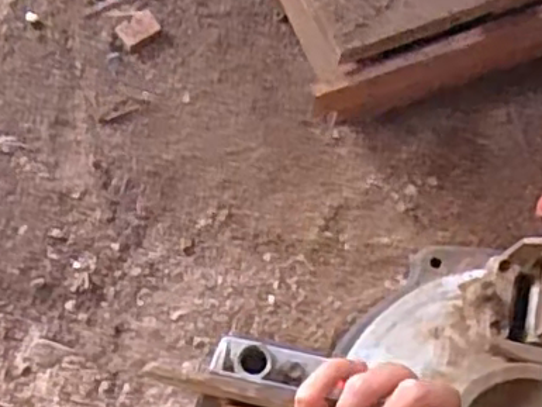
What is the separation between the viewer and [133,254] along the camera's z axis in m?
0.536

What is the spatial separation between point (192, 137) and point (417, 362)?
0.717 feet

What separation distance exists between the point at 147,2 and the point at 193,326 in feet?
0.791

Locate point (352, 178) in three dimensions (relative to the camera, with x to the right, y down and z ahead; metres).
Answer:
(0.056, -0.017, 0.561)

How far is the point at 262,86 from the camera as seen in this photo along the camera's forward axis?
58.3 centimetres

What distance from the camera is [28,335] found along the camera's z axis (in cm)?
51.8

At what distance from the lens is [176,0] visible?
602 mm

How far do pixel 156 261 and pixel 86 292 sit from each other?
0.166 ft

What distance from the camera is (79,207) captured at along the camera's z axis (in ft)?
1.793

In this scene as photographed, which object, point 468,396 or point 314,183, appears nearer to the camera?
point 468,396

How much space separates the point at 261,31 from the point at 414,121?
128 millimetres

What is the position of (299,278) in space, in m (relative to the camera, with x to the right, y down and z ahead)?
(0.019, 0.050, 0.535)

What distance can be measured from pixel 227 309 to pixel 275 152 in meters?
0.115

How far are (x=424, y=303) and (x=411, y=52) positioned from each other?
6.08 inches

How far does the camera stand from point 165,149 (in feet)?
1.844

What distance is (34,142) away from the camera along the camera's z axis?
22.21 inches

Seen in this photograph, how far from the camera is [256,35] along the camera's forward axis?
0.597 meters

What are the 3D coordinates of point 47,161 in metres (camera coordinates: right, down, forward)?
(-0.155, -0.029, 0.560)

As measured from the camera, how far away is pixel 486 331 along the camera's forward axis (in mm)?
479

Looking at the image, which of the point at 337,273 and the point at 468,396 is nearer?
the point at 468,396
